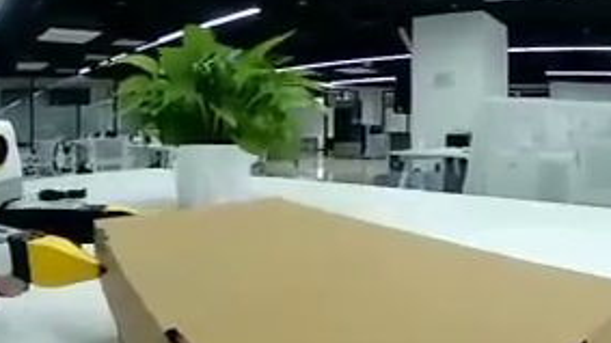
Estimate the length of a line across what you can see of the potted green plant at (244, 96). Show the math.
True size ≈ 25.5 cm
Edge pixels: (163, 140), (293, 71)
Apparent size = √((293 − 163)² + (140 − 71)²) = 147 px
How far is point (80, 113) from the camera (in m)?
4.931
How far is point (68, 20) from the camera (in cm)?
448.9
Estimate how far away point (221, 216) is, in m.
0.286
